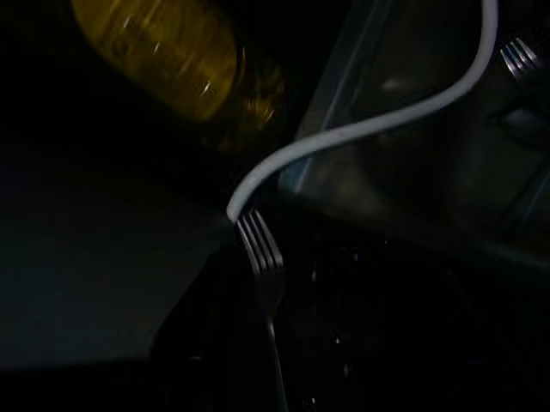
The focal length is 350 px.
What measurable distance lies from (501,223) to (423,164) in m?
0.10

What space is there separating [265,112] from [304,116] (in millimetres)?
33

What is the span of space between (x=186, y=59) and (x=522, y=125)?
326mm

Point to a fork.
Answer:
(262, 262)

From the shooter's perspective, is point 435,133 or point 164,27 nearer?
point 164,27

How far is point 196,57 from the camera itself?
0.748 feet

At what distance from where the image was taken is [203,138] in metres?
0.26

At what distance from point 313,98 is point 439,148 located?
0.16m

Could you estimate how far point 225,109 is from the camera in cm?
25.3

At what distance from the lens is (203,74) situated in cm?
23.4

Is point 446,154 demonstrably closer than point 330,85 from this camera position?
No

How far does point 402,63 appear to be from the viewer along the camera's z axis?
29.9cm

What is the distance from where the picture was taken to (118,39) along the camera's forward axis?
0.666 ft

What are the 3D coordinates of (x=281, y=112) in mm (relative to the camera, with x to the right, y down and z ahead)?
(1, -68, 260)

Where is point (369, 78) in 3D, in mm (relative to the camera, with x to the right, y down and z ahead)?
(69, -98, 273)

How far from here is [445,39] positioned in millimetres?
316

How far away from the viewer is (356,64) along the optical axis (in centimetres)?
25.7
